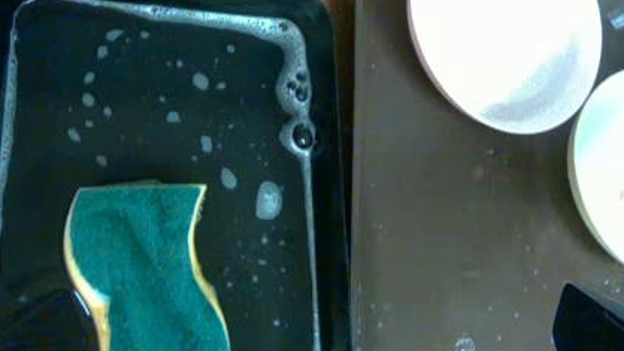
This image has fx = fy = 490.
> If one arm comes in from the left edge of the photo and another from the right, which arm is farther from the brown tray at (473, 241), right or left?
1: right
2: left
2: left
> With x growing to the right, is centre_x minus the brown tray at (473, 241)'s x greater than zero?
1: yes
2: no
2: no
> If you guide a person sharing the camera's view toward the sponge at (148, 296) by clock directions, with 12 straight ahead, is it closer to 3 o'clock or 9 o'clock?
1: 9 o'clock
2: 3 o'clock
1: 9 o'clock
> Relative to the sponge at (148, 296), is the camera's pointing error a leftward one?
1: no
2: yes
1: no
